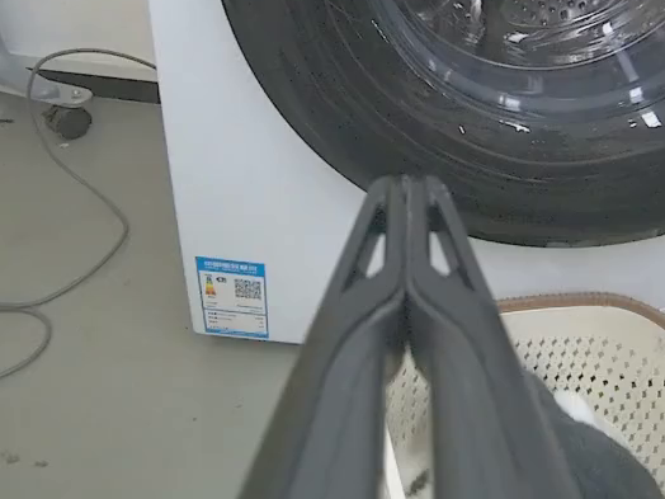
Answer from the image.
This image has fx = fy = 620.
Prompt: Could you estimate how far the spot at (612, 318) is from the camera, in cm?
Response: 59.6 cm

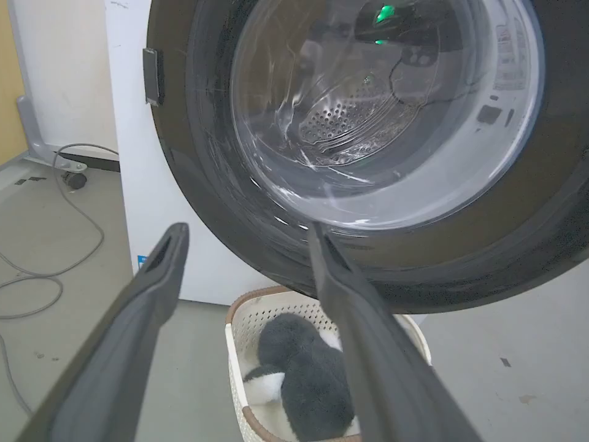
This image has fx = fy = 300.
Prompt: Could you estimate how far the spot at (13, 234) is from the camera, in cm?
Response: 69.9 cm

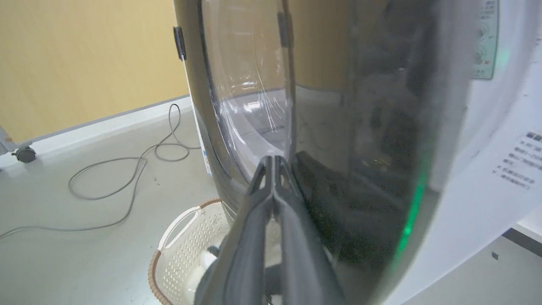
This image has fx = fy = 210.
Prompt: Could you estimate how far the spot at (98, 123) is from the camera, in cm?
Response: 94.1 cm

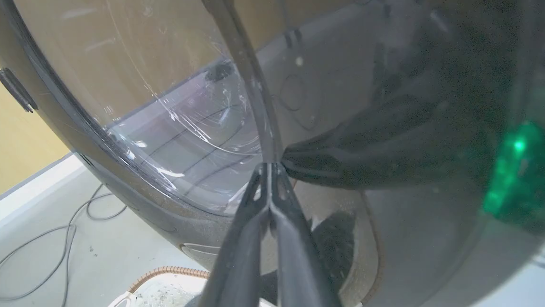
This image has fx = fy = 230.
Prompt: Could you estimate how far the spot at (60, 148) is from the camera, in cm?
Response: 87.3 cm

